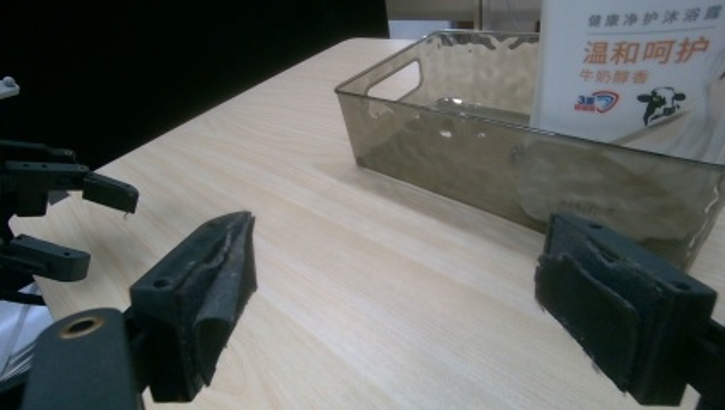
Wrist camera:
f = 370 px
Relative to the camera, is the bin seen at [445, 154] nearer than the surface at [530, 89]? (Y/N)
Y
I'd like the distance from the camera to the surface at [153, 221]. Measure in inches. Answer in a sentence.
The surface at [153, 221] has a depth from the camera of 14.3 inches.
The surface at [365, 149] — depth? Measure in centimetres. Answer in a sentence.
The surface at [365, 149] is at a depth of 33.3 centimetres.
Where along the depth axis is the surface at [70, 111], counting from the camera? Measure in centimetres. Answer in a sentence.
The surface at [70, 111] has a depth from the camera of 98.3 centimetres.
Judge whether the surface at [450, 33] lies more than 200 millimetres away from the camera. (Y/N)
Y
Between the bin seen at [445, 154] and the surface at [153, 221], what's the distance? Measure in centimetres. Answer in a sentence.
The vector from the bin seen at [445, 154] to the surface at [153, 221] has a length of 28.6 centimetres.
